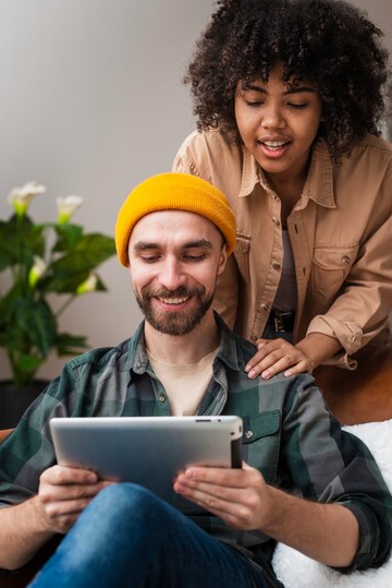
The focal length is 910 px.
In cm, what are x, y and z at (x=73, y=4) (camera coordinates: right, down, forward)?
(-65, -154, 488)

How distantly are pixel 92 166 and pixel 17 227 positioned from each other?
0.92m

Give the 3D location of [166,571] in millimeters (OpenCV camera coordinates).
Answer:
(-40, 366, 1203)

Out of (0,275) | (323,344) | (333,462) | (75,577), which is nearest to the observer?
(75,577)

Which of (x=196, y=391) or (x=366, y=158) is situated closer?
(x=196, y=391)

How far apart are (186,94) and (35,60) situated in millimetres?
973

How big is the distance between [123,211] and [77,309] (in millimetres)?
3382

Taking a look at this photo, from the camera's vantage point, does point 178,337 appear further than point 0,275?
No

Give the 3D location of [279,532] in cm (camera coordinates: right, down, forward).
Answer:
(12, 34, 129)

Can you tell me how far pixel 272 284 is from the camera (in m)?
2.07

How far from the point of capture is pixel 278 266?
2066 millimetres

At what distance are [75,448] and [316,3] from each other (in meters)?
1.18

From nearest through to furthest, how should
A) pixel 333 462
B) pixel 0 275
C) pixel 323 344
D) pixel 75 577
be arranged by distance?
pixel 75 577 < pixel 333 462 < pixel 323 344 < pixel 0 275

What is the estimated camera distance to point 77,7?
16.1 feet

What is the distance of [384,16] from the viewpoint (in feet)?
21.4

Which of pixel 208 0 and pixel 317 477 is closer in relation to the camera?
pixel 317 477

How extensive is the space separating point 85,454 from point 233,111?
1.02 meters

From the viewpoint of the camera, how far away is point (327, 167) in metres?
2.04

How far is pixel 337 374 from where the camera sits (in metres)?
1.96

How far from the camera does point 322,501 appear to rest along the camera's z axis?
1478mm

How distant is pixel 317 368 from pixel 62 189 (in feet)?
10.4

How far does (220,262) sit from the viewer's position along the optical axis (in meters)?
1.69

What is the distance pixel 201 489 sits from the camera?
1.22 m
